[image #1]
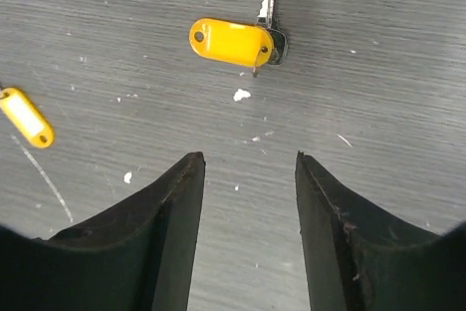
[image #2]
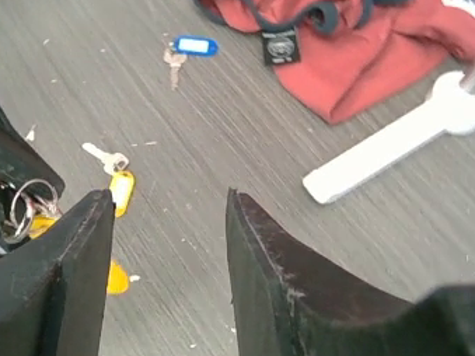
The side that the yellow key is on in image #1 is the left.
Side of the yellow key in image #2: left.
